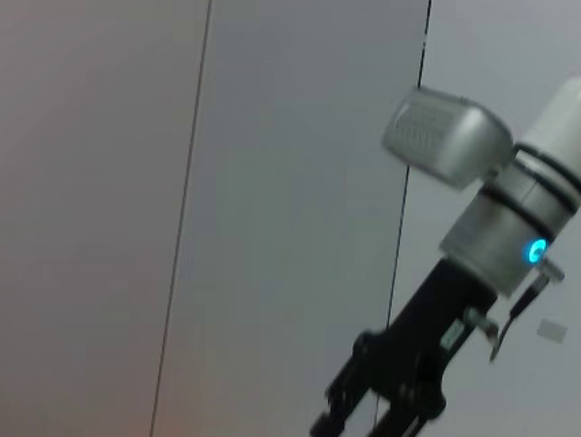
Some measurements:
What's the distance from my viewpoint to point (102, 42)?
23.4 inches

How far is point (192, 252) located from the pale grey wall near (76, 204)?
5.1 inches

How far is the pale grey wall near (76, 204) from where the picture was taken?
23.0 inches

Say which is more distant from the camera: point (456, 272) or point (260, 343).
point (260, 343)

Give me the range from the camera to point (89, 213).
23.4 inches

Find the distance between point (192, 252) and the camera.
27.2 inches

